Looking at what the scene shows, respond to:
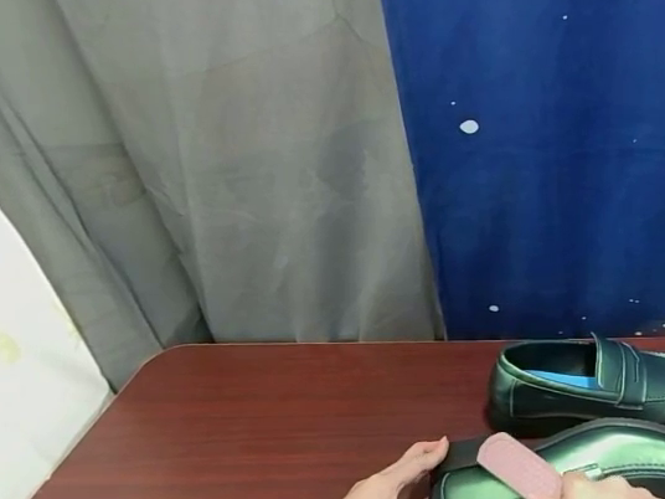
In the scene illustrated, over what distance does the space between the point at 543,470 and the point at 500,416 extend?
0.160m

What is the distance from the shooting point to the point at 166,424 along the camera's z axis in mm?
761

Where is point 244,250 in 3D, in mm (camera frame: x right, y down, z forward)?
(-98, 0, 773)

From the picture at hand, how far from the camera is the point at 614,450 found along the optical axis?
47.5 centimetres

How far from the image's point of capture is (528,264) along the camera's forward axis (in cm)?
66.6

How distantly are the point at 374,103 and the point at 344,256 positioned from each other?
22.1 cm

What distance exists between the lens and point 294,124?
64.8 centimetres

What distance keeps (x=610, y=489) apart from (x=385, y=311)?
1.349ft

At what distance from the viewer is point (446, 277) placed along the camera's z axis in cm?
71.2

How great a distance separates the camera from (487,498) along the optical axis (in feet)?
1.617

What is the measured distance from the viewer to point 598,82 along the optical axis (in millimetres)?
513

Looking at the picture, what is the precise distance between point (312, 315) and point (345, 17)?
0.416 metres

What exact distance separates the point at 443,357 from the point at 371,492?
0.966ft

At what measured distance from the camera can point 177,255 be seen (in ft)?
2.987

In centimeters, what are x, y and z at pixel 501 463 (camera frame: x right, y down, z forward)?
(13.6, 19.8, 48.4)

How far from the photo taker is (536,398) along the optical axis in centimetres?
57.8

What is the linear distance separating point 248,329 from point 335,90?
0.402 m

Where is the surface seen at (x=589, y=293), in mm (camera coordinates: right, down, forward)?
(303, 64, 671)
